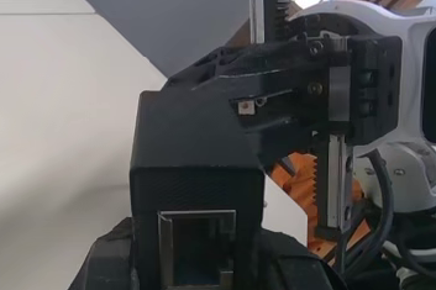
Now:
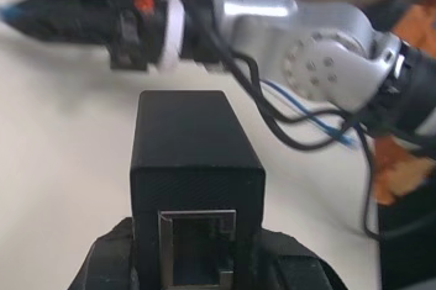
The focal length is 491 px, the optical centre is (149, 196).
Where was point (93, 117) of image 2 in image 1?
[31, 169]
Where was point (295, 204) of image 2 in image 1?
hidden
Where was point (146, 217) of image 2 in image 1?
on the gripper
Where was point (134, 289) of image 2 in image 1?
on the gripper
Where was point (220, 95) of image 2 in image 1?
on the gripper
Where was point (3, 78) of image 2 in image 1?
out of view
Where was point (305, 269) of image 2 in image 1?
on the gripper
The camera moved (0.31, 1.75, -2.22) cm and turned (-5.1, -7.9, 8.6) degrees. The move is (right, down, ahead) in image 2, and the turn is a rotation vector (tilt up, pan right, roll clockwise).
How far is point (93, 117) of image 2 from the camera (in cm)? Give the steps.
In image 1: (31, 169)
Lens distortion: small
Without the rotation = (31, 169) rotated by (5.1, 7.9, -8.6) degrees = (94, 139)
Shift in y = 139 - 117 = 22 px
Pixels from centre = 139 - 196 = -57 px
Depth = (focal length * move down - pixels from centre * move ahead) / shift = (491 * 1.75 - (-57) * (-2.22)) / 22 = (859.25 - 126.54) / 22 = 732.71 / 22 = 33.3 cm
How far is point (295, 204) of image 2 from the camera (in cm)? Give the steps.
In image 1: hidden, so can't triangulate
Depth by eye ~ 39.2 cm
